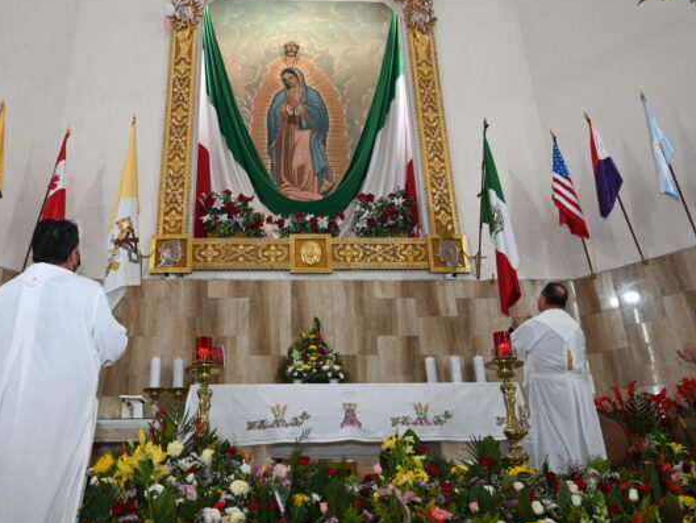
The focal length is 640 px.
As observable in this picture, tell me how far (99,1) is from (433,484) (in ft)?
27.1

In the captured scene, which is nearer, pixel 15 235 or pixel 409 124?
pixel 15 235

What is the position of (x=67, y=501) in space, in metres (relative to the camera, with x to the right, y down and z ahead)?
(-1.14, 0.97, 2.52)

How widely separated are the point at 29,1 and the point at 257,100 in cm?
326

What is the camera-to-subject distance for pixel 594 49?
338 inches

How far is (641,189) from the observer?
779 cm

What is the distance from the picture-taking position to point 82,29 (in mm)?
8526

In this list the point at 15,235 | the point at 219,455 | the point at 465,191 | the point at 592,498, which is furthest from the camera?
the point at 465,191

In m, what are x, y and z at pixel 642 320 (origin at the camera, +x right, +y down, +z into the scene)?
(3.20, 0.64, 7.32)

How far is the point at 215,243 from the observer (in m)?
7.52

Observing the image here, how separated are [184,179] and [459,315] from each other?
372 centimetres

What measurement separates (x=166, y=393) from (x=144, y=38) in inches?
203

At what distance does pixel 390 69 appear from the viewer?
30.1 feet

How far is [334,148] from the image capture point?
8989 mm

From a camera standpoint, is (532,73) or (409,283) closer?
(409,283)

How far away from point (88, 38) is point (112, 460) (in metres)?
7.08

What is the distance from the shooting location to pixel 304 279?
7.50 metres

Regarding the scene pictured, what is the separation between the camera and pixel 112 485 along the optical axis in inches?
120

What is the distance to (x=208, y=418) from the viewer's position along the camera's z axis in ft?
16.4

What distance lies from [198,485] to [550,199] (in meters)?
6.49

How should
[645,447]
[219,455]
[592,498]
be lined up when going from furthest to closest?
[645,447] → [219,455] → [592,498]

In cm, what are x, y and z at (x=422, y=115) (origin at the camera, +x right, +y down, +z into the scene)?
(99, -196, 863)

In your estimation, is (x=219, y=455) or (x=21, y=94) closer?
(x=219, y=455)
